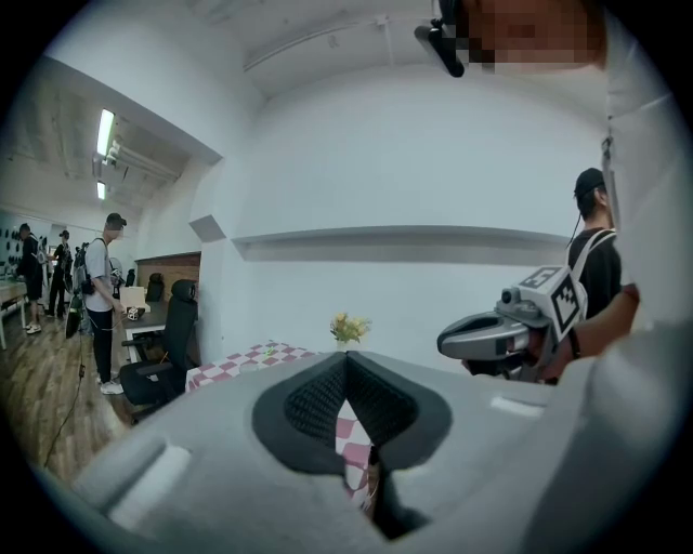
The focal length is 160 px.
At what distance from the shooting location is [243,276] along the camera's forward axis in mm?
1191

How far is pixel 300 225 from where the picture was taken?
877 mm

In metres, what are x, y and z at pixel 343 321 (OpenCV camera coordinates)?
(-0.014, 0.184, 0.656)

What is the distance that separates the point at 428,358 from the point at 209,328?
5.215ft

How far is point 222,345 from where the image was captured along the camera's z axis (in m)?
1.004

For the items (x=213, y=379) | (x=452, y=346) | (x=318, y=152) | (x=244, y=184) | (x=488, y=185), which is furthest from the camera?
(x=244, y=184)

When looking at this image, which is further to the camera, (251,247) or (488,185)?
(251,247)

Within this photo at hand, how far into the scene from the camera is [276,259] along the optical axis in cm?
111.3

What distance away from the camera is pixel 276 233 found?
930 mm

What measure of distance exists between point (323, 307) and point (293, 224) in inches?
20.75

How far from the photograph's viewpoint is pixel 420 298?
0.831 metres

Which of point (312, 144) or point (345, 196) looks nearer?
point (345, 196)

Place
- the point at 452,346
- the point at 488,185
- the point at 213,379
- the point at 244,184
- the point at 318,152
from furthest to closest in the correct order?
the point at 244,184 → the point at 318,152 → the point at 488,185 → the point at 213,379 → the point at 452,346

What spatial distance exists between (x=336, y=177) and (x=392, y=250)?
51.8cm

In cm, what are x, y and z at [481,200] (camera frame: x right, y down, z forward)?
(64.5, -36.9, 61.3)

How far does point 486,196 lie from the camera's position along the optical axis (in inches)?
23.77

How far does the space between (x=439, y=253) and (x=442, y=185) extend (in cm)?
35.3

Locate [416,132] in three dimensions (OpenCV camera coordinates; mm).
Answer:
(396, -830, 711)

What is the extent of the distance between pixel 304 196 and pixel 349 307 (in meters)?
0.706

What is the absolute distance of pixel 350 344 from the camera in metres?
0.674

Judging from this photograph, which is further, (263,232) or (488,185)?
(263,232)

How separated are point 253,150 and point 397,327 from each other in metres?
1.756

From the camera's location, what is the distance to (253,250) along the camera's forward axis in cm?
118.9
